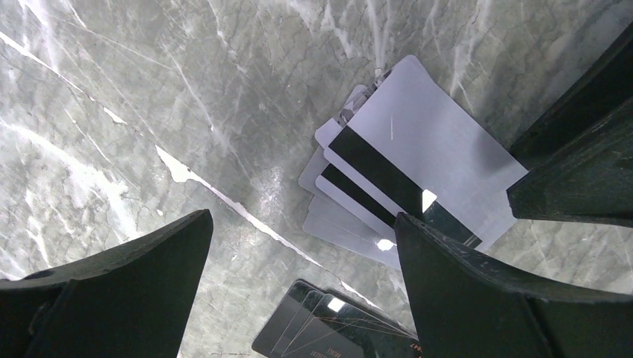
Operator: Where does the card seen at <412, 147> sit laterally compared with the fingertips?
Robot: Close to 4.9 cm right.
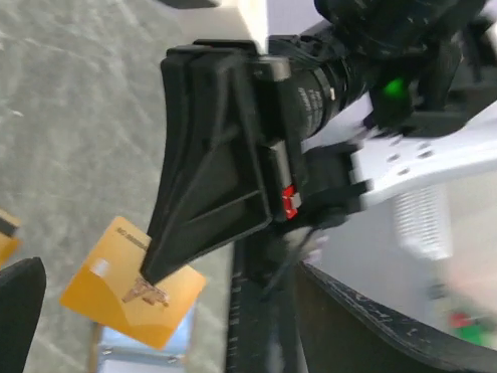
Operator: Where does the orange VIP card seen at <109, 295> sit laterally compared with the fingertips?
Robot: Close to 3.4 cm left.
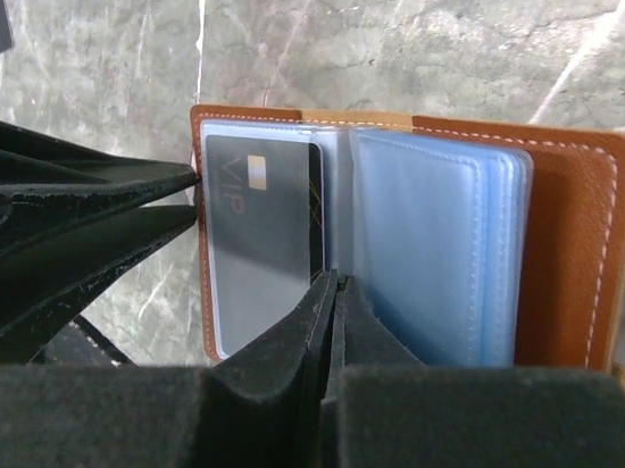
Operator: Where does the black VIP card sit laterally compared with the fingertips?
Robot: Close to 2.5 cm left.
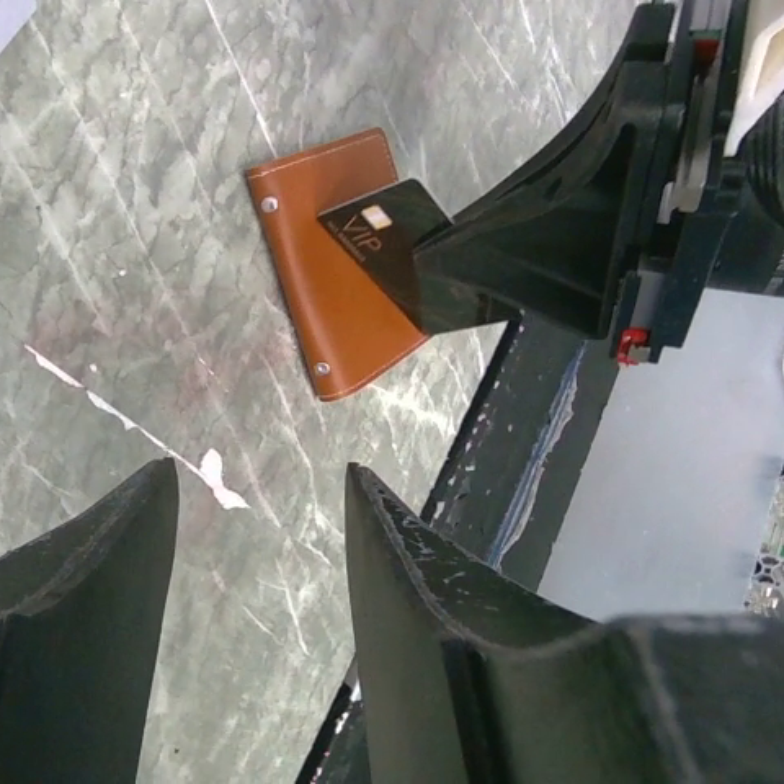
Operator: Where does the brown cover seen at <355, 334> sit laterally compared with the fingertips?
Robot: Close to 3.4 cm right.
